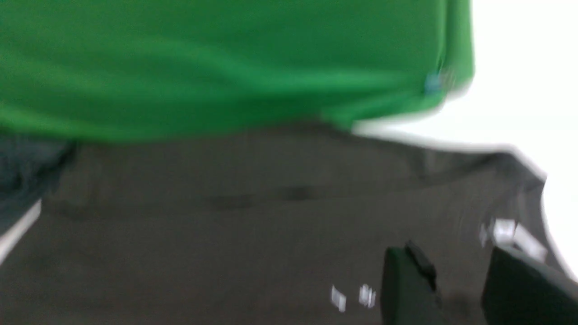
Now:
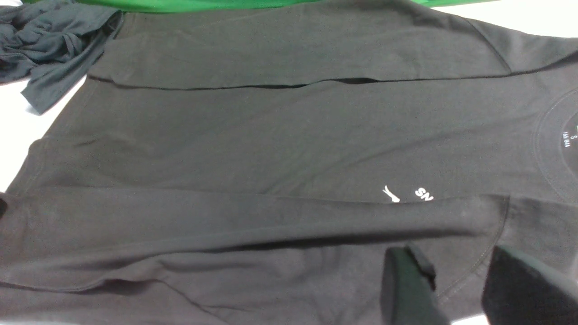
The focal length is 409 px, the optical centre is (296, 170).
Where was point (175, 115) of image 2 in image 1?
[128, 243]
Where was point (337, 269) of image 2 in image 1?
out of view
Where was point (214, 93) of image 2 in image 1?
[167, 218]
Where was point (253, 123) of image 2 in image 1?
[204, 245]
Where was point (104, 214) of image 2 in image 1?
out of view
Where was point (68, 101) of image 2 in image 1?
[21, 235]
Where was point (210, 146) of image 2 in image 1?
[163, 272]
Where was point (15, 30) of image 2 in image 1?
out of view
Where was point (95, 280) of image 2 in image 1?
out of view
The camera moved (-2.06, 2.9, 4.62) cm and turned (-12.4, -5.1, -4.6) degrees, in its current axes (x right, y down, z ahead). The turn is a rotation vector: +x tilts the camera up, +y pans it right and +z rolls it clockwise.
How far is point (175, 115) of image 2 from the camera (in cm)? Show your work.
Same point in image 1: (128, 243)
Lens distortion: small
Corrected for the turn = (128, 243) rotated by (12.4, 5.1, 4.6) degrees = (169, 141)
Disparity in y = 141 - 115 = 26 px
Pixels from centre = 141 - 170 = -29 px
Depth = (focal length × move down - pixels from centre × move ahead) / disparity = (409 × 2.9 - (-29) × 4.62) / 26 = (1186.1 - (-133.98)) / 26 = 1320.08 / 26 = 50.8 cm
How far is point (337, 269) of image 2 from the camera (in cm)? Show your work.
Same point in image 1: out of view, so can't triangulate
Estimated depth ≈ 34.9 cm
